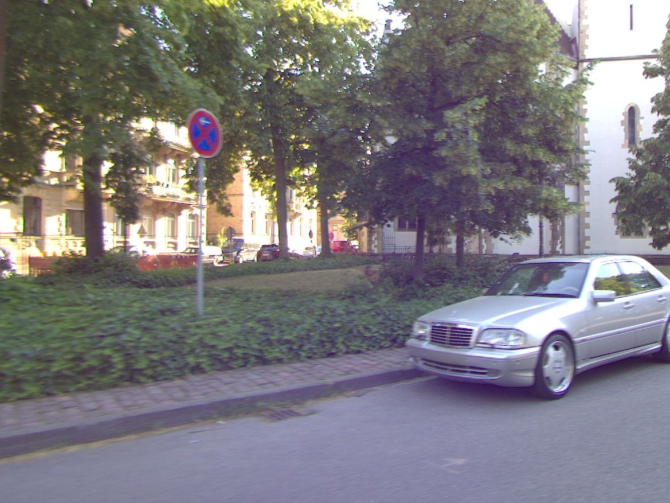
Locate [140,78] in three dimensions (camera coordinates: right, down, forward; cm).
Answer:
(-332, -290, 1032)

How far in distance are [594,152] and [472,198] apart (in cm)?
2709

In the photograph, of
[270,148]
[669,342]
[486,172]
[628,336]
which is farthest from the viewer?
[270,148]

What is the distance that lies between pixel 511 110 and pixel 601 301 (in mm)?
6116

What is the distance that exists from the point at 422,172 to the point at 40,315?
631 cm

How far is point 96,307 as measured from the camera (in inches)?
287

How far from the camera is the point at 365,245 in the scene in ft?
135

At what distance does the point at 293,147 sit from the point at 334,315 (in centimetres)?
2336

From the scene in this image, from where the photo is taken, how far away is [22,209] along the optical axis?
3761 cm

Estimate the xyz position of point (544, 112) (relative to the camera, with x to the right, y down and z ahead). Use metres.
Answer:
(4.29, -2.74, 11.02)

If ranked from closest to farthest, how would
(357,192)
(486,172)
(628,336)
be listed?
(628,336)
(486,172)
(357,192)

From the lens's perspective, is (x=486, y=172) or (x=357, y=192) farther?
(x=357, y=192)

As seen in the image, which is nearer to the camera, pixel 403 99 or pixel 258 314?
pixel 258 314

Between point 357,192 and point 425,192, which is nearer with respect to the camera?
point 425,192

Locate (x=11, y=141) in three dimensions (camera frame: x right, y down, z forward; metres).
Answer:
(-7.74, -2.57, 14.95)

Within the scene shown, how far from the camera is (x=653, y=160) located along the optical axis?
1946 centimetres

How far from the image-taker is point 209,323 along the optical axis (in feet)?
23.2

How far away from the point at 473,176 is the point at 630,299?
337 cm

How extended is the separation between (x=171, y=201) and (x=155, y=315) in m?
41.5

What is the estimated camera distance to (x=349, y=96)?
38.8ft

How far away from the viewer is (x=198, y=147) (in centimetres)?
760

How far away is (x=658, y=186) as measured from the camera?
58.9ft

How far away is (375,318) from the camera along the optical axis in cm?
822
